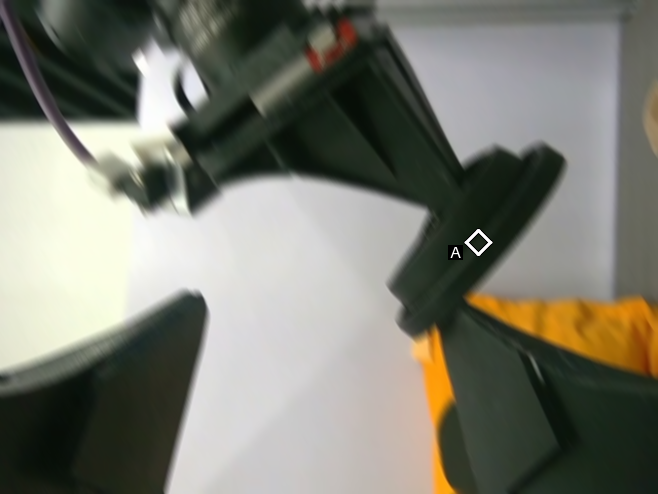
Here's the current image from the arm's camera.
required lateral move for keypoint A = Right
